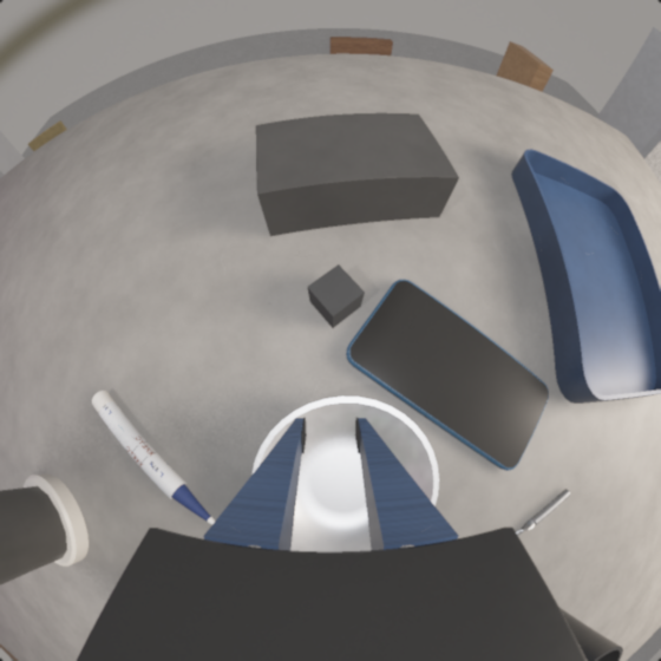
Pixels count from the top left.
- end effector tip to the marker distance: 131 mm.
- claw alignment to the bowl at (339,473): 5 mm right, 48 mm down.
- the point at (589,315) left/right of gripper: Right.
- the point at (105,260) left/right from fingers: 217 mm left.
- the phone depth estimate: 178 mm.
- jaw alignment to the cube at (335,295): 3 mm right, 57 mm up.
